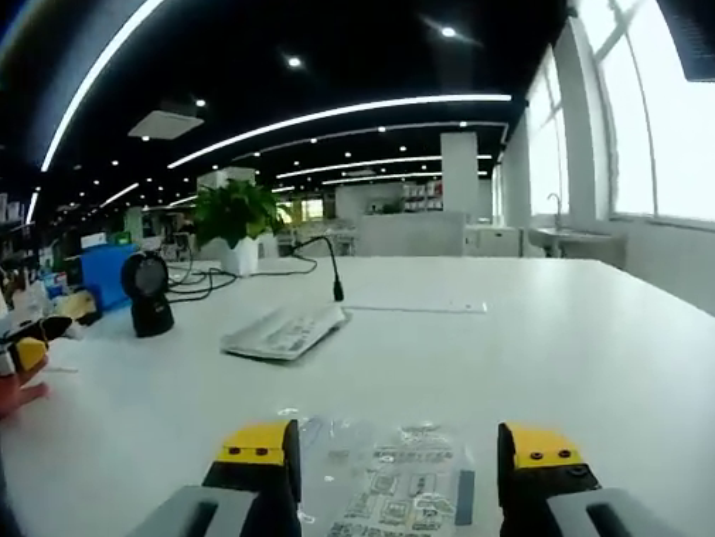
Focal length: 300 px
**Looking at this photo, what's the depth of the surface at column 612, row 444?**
about 12.4 centimetres

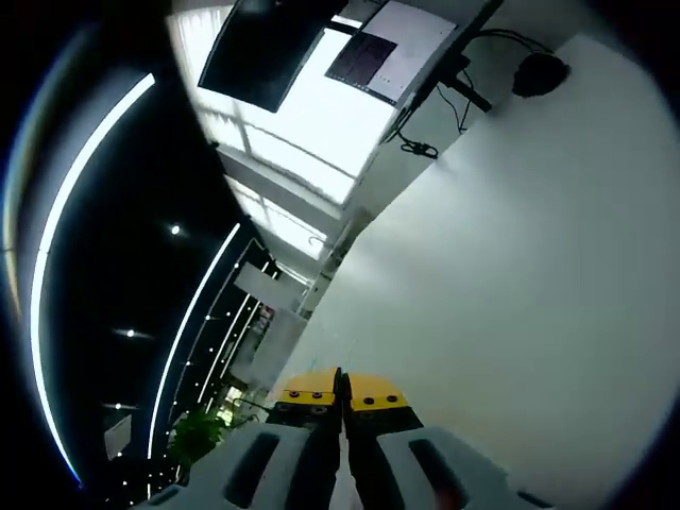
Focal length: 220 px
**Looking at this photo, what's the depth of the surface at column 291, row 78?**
about 43.0 centimetres

